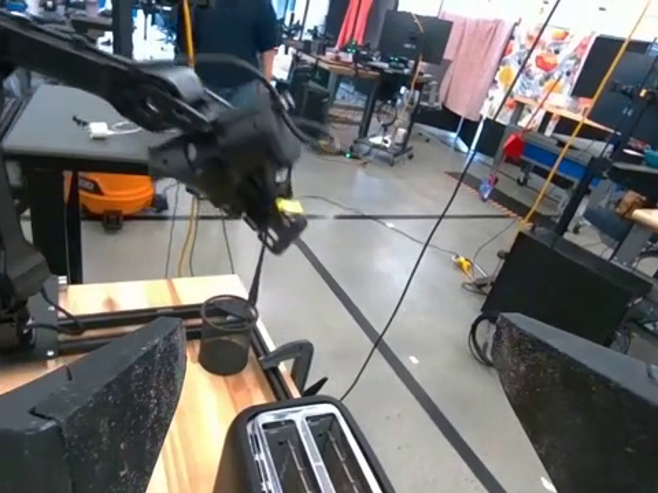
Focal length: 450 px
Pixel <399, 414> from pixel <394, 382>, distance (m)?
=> 0.17m.
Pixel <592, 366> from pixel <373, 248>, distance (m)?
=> 2.94m.
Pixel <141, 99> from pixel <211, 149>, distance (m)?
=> 0.08m.
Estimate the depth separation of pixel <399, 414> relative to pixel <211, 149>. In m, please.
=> 1.38m.
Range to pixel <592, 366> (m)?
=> 0.08m.
